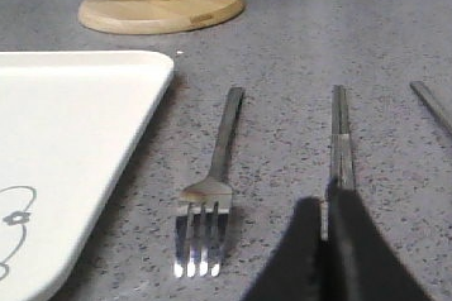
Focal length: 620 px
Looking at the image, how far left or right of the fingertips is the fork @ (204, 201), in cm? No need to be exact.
5 centimeters left.
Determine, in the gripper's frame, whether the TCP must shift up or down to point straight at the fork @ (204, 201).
Down.
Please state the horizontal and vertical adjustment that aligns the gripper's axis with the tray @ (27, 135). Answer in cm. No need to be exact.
17 centimeters left, 9 centimeters down.
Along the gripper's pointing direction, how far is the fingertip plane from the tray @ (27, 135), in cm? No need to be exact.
22 centimeters.
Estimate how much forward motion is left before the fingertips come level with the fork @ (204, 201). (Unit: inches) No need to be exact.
5 inches.
